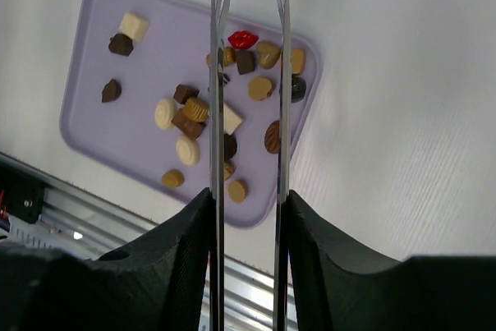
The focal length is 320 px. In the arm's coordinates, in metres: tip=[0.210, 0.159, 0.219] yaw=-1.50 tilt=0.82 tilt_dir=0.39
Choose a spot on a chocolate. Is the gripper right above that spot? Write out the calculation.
Chocolate: pixel (121, 43)
Going straight down, the gripper lands at: (313, 151)
Gap right in the picture: about -0.224 m
Gap up in the picture: about 0.120 m
Picture right, in the arm's axes = (cos(yaw), sin(yaw)) = (cos(-1.50), sin(-1.50)) = (0.071, -0.997)
Picture up, in the arm's axes = (-sin(yaw), cos(yaw)) = (0.997, 0.071)
Move = gap right * picture right + gap up * picture up = -0.224 * (0.071, -0.997) + 0.120 * (0.997, 0.071) = (0.104, 0.232) m
New position = tip + move = (0.210, 0.159) + (0.104, 0.232) = (0.314, 0.391) m
Distance to move = sqrt(0.104^2 + 0.232^2) = 0.254 m
Lined up (within 0.02 m)? 0.254 >= 0.02, so no
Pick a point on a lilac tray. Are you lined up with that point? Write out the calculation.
Lilac tray: pixel (117, 133)
Going straight down, the gripper lands at: (313, 151)
Gap right in the picture: about -0.249 m
Gap up in the picture: about 0.014 m
Picture right, in the arm's axes = (cos(yaw), sin(yaw)) = (cos(-1.50), sin(-1.50)) = (0.071, -0.997)
Picture up, in the arm's axes = (-sin(yaw), cos(yaw)) = (0.997, 0.071)
Move = gap right * picture right + gap up * picture up = -0.249 * (0.071, -0.997) + 0.014 * (0.997, 0.071) = (-0.004, 0.249) m
New position = tip + move = (0.210, 0.159) + (-0.004, 0.249) = (0.206, 0.408) m
Distance to move = sqrt((-0.004)^2 + 0.249^2) = 0.249 m
Lined up (within 0.02 m)? 0.249 >= 0.02, so no
